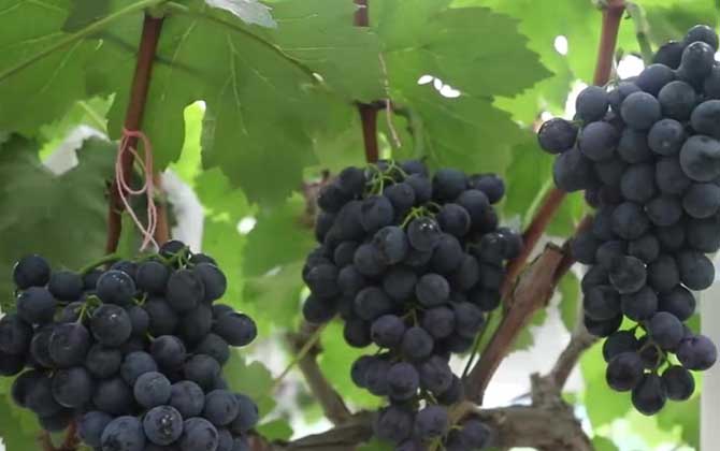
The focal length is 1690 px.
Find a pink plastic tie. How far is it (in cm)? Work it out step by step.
Position in the image: (143, 189)
Edges: (129, 130), (146, 247)
Apparent span = sqrt((146 - 129)^2 + (247 - 130)^2) = 118 px
True span: about 6.2 cm
Distance = focal length * true span / apparent span = 1690 * 6.2 / 118 = 88.8 cm
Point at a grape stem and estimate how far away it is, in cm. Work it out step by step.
Position in the image: (133, 121)
Edges: (108, 252), (153, 18)
Apparent span = sqrt((153 - 108)^2 + (252 - 18)^2) = 238 px
True span: about 13.0 cm
Distance = focal length * true span / apparent span = 1690 * 13.0 / 238 = 92.3 cm
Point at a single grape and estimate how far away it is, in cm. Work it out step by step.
Position in the image: (185, 290)
Edges: (183, 311), (186, 270)
Apparent span = sqrt((186 - 183)^2 + (311 - 270)^2) = 41 px
True span: about 2.0 cm
Distance = focal length * true span / apparent span = 1690 * 2.0 / 41 = 82.4 cm
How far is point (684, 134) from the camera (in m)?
0.816
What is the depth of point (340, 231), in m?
0.916
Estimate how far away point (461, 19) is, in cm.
98.6
